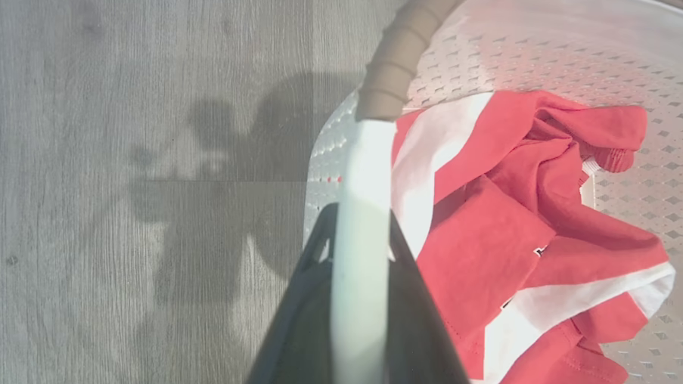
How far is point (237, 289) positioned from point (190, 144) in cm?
17.2

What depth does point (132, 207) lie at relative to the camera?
0.412 m

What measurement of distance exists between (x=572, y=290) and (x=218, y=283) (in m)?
0.365

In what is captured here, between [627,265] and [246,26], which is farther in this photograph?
[246,26]

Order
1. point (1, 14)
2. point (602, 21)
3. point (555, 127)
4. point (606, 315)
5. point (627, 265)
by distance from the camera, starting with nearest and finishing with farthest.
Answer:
point (602, 21)
point (627, 265)
point (606, 315)
point (555, 127)
point (1, 14)

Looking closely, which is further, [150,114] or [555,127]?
[150,114]

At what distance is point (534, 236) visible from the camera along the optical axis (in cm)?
17.9

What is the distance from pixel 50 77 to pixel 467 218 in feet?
1.449

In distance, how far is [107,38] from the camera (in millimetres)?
403

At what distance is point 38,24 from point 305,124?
0.297 metres

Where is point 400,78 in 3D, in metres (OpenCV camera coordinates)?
(0.014, -0.027, 0.085)

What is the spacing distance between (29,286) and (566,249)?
0.482 m

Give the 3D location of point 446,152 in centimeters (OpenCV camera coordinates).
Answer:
(5.4, -2.1, 18.9)

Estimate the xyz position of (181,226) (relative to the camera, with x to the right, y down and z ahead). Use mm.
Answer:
(-176, 37, 424)

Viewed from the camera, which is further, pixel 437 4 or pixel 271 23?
pixel 271 23

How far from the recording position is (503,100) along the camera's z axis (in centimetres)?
20.1

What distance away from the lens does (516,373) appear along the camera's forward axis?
20.6 centimetres

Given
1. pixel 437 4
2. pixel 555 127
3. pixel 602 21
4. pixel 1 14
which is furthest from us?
pixel 1 14

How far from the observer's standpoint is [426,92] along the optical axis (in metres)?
0.190

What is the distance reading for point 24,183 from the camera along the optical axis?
389mm

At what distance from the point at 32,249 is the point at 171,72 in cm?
22.9

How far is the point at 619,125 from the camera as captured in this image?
21.7 centimetres

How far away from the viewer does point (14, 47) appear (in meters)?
0.385
